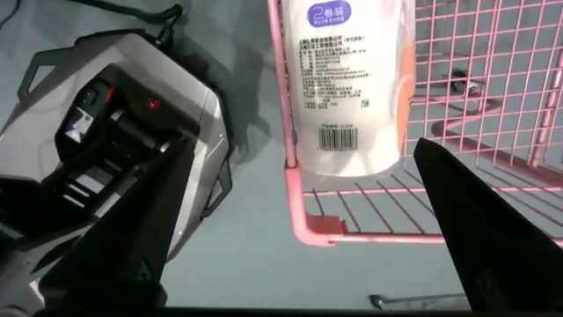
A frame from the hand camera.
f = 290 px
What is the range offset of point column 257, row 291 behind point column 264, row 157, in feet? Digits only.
1.1

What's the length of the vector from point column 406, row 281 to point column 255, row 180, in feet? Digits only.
2.6

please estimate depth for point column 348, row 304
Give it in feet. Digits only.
4.4

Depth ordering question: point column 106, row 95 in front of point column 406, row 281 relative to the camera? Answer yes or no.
yes

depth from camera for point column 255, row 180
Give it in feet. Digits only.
3.5

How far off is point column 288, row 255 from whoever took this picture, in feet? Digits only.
4.0

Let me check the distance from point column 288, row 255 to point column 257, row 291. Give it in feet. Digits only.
0.9

